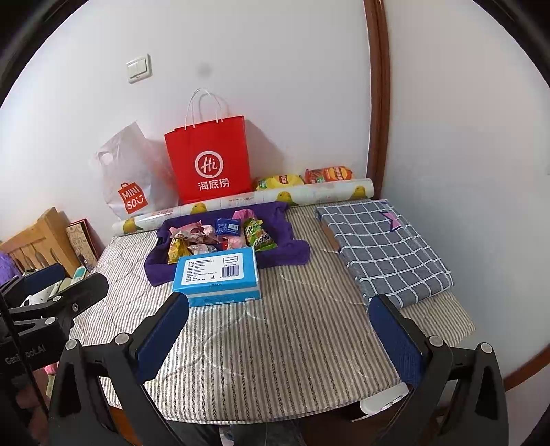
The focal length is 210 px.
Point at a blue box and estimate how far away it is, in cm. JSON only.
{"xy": [217, 274], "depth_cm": 35.3}
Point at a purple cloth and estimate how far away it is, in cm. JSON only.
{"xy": [292, 252], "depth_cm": 43.7}
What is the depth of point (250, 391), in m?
0.240
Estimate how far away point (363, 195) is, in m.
0.638
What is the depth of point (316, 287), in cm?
39.4
